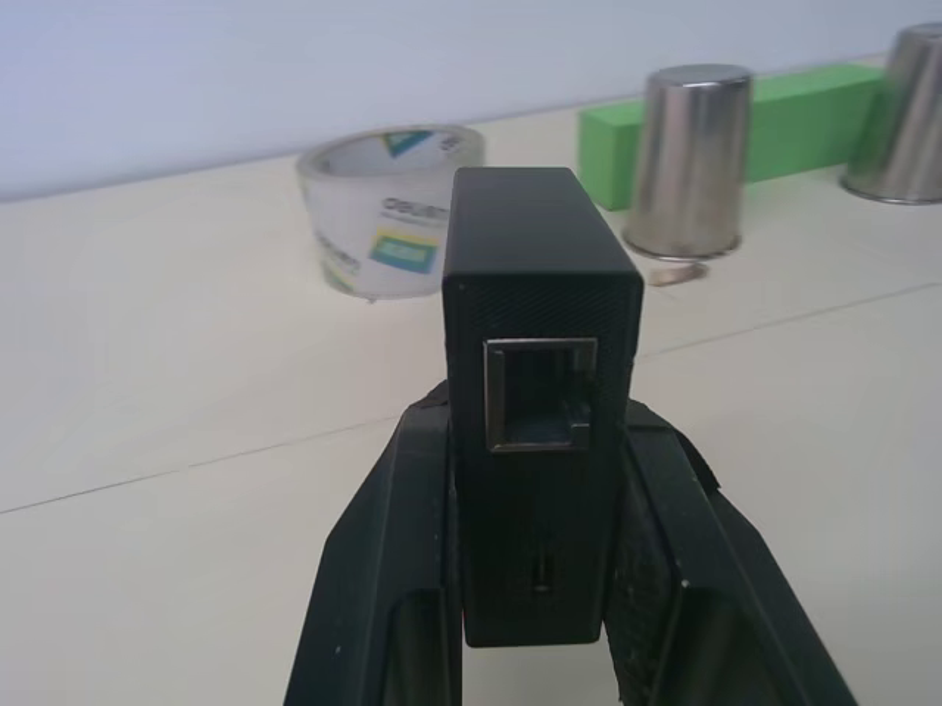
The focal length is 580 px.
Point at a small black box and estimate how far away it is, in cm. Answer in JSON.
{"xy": [540, 286], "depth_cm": 6.2}
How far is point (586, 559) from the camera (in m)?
0.075
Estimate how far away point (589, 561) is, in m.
0.075
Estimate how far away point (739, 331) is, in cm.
25.3
